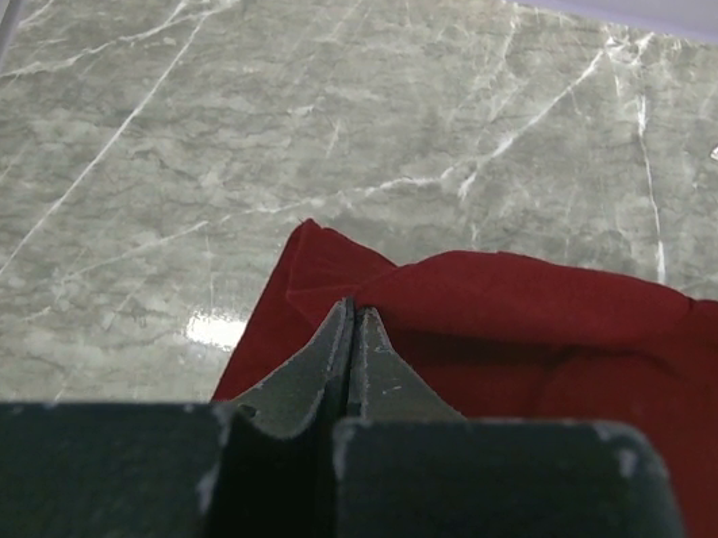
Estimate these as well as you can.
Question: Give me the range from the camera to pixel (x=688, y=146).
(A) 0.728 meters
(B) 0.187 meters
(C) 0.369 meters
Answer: C

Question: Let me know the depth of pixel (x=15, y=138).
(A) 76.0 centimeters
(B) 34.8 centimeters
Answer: B

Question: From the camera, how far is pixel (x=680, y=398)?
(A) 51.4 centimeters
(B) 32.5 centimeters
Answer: B

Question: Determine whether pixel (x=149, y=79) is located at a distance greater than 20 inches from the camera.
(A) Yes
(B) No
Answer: B

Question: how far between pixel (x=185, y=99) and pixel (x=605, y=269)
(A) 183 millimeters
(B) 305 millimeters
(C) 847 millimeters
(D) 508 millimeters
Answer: B

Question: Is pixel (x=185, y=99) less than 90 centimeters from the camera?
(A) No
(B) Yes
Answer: B

